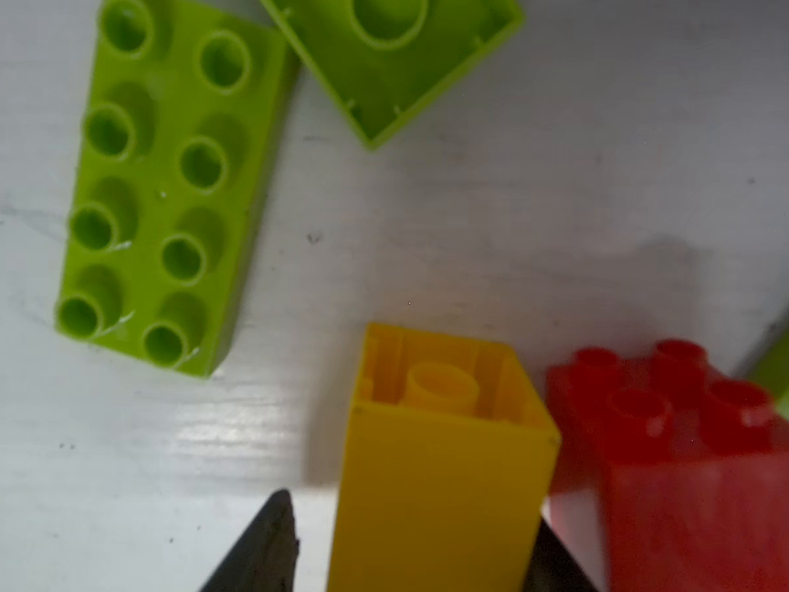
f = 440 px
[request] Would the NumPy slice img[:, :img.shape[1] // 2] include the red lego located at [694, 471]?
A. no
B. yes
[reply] A.
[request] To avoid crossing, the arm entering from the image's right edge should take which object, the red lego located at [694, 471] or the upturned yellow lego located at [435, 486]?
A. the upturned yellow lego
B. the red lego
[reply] B.
